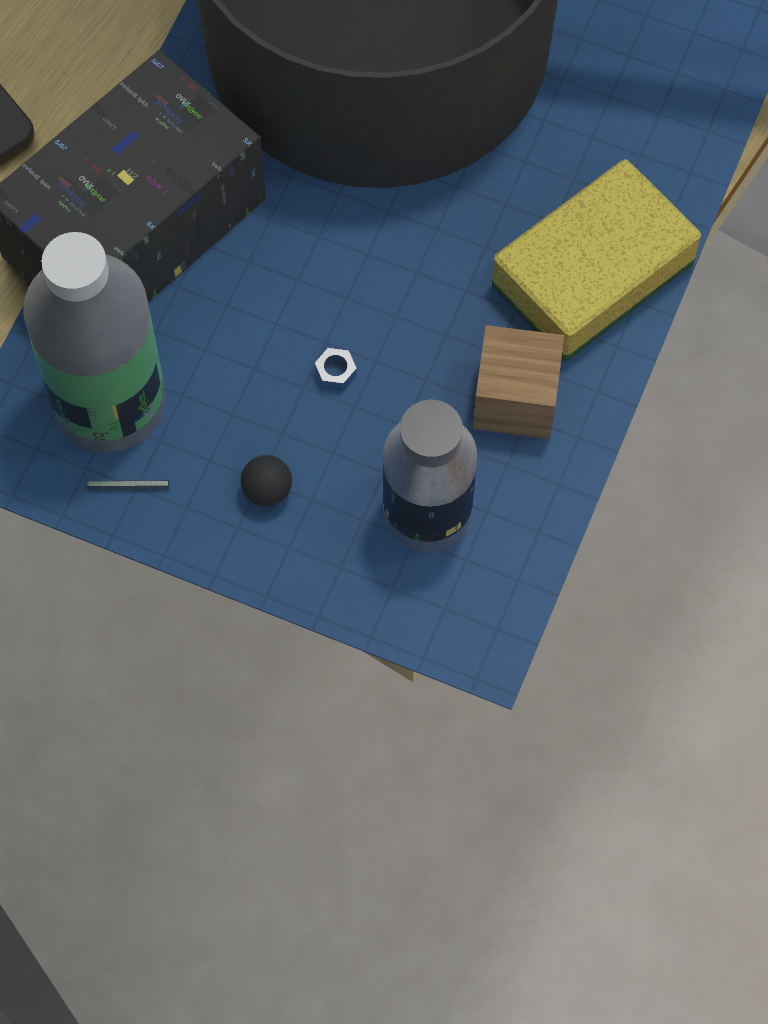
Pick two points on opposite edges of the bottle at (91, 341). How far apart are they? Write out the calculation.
Actual span ≈ 5.9 cm
Edge pixels: (35, 356), (152, 327)
Span in pixels = sqrt((152 - 35)^2 + (356 - 327)^2) = 121 px
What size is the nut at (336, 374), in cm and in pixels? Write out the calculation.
Actual span ≈ 2.2 cm
Edge pixels: (336, 349), (336, 389)
Span in pixels = 389 - 349 = 40 px
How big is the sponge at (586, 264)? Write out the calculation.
Actual span ≈ 10.0 cm
Edge pixels: (520, 316), (669, 201)
Span in pixels = sqrt((669 - 520)^2 + (316 - 201)^2) = 188 px
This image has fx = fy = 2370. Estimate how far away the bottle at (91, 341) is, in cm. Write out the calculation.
Depth = focal length * actual span / span in pixels = 2370 * 5.9 / 121 = 115.6 cm
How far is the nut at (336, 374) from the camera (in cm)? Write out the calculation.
Depth = focal length * actual span / span in pixels = 2370 * 2.2 / 40 = 130.3 cm
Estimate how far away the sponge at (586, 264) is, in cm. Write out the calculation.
Depth = focal length * actual span / span in pixels = 2370 * 10.0 / 188 = 126.1 cm
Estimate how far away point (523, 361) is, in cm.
121.7
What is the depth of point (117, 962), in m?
1.975
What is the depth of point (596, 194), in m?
1.263
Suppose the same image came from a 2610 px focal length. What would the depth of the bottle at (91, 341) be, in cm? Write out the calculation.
Depth = focal length * actual span / span in pixels = 2610 * 5.9 / 121 = 127.3 cm
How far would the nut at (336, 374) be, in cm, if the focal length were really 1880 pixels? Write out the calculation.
Depth = focal length * actual span / span in pixels = 1880 * 2.2 / 40 = 103.4 cm
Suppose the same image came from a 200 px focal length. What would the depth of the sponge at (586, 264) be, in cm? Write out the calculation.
Depth = focal length * actual span / span in pixels = 200 * 10.0 / 188 = 10.6 cm
